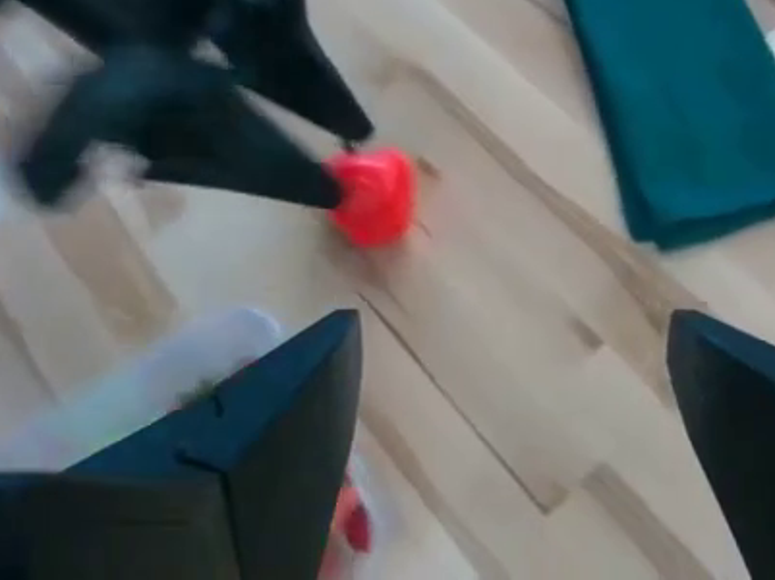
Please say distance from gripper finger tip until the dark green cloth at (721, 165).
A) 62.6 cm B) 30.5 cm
B) 30.5 cm
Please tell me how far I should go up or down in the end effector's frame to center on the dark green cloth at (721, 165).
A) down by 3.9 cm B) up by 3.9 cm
A) down by 3.9 cm
